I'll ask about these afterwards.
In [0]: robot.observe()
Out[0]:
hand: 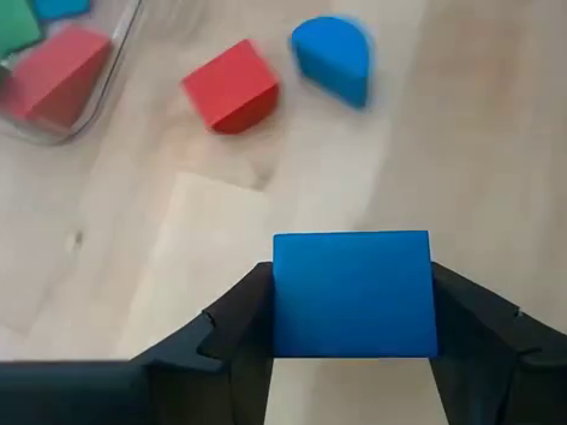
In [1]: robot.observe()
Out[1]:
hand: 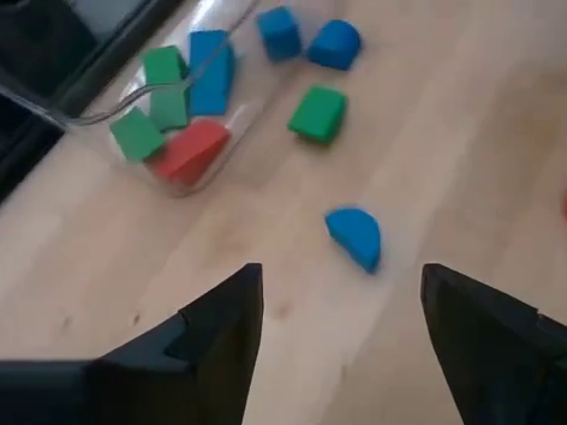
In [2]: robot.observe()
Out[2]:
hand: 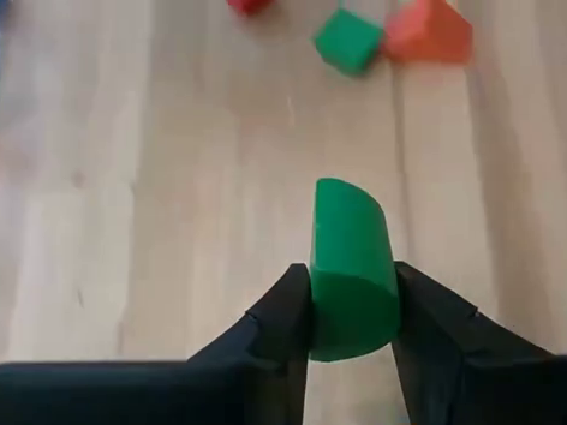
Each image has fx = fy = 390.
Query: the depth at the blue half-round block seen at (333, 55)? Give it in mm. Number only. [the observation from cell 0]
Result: 161
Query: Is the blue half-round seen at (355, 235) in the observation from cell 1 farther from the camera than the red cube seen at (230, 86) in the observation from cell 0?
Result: Yep
